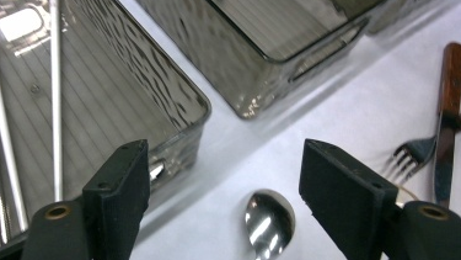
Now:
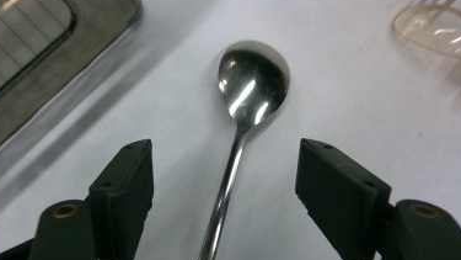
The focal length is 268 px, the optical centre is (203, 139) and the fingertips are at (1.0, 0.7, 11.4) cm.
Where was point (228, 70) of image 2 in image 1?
[251, 208]
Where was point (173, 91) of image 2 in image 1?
[210, 219]
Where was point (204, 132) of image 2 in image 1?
[230, 254]
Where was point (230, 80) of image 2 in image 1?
[252, 216]
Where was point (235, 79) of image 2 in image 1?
[255, 215]
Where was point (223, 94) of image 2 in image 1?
[247, 225]
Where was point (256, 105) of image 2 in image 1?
[270, 236]
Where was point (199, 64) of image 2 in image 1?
[231, 202]
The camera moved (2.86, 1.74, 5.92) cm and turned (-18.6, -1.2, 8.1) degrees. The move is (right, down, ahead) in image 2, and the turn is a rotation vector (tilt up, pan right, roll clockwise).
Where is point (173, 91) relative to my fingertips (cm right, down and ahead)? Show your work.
Match in image 1: (210, 219)
Lens distortion: small
Corrected for the turn = (210, 219) rotated by (18.6, 1.2, -8.1) degrees = (220, 128)
Shift in x = 220 - 173 = 47 px
Pixels from centre = 220 - 203 = 17 px
Depth = (focal length * move right - pixels from centre * move ahead) / shift = (268 * 2.86 - 17 * 5.92) / 47 = (766.48 - 100.64) / 47 = 665.84 / 47 = 14.2 cm
Right of the camera = (x - centre x) * depth / focal length = (173 - 203) * 14.2 / 268 = -1.6 cm
Down from the camera = (y - centre y) * depth / focal length = (91 - 139) * 14.2 / 268 = -2.5 cm
Offset = (right, down, depth) - fingertips = (-1.6, -2.5, 14.2) - (1.0, 0.7, 11.4) = (-2.6, -3.2, 2.8) cm
Would closing now pinch that exact spot? no
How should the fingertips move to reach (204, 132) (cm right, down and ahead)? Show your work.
Match in image 1: (230, 254)
Lens distortion: small
Corrected for the turn = (230, 254) rotated by (18.6, 1.2, -8.1) degrees = (242, 156)
Shift in x = 242 - 204 = 38 px
Pixels from centre = 242 - 203 = 39 px
Depth = (focal length * move right - pixels from centre * move ahead) / shift = (268 * 2.86 - 39 * 5.92) / 38 = (766.48 - 230.88) / 38 = 535.6 / 38 = 14.1 cm
Right of the camera = (x - centre x) * depth / focal length = (204 - 203) * 14.1 / 268 = 0.1 cm
Down from the camera = (y - centre y) * depth / focal length = (132 - 139) * 14.1 / 268 = -0.4 cm
Offset = (right, down, depth) - fingertips = (0.1, -0.4, 14.1) - (1.0, 0.7, 11.4) = (-0.9, -1.1, 2.7) cm
Would closing now pinch that exact spot? no
